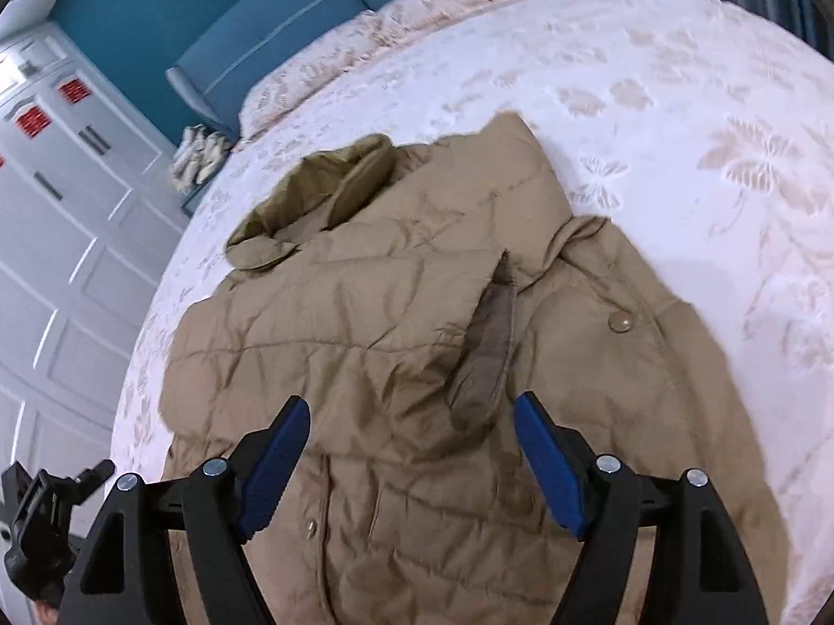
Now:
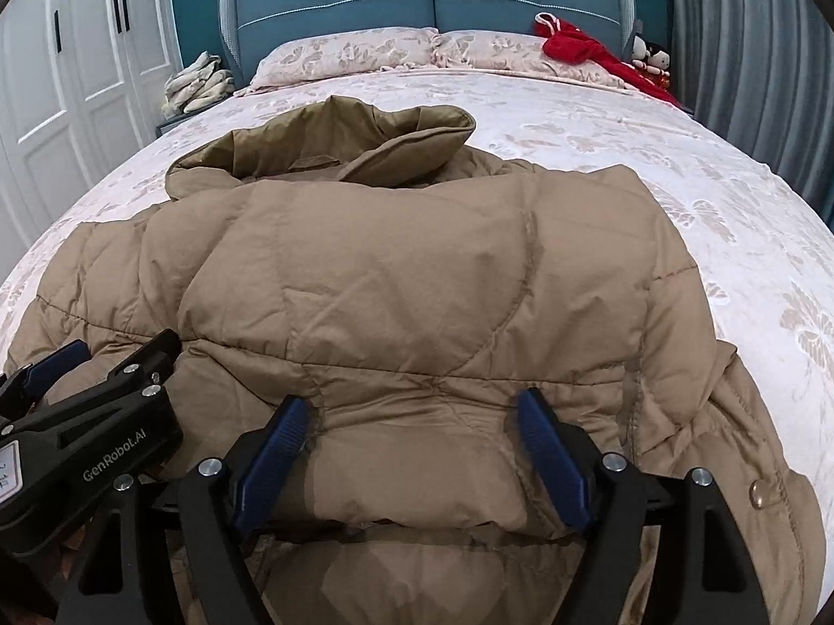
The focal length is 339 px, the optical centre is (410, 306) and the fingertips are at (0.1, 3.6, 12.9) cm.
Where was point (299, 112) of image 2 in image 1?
[289, 176]
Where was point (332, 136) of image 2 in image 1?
[317, 180]
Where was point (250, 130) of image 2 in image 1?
[264, 201]
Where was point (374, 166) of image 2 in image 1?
[341, 202]
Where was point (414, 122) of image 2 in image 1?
[356, 155]
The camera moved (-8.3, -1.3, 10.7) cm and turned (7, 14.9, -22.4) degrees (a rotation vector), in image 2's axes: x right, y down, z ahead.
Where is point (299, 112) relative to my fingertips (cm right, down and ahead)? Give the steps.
Same point in image 1: (289, 176)
Lens distortion: too large to triangulate
Depth ≈ 23.5 cm
Right of the camera ≈ -9.2 cm
Down from the camera ≈ -16.0 cm
Offset = (right, down, depth) - fingertips = (-9.2, -16.0, 23.5) - (0.1, 3.6, 12.9) = (-9.3, -19.6, 10.6) cm
Between the fingers? no
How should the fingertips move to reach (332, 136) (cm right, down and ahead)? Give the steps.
Same point in image 1: (317, 180)
Lens distortion: too large to triangulate
Depth ≈ 25.4 cm
Right of the camera ≈ -6.6 cm
Down from the camera ≈ -14.3 cm
Offset = (right, down, depth) - fingertips = (-6.6, -14.3, 25.4) - (0.1, 3.6, 12.9) = (-6.7, -17.9, 12.5) cm
Between the fingers? no
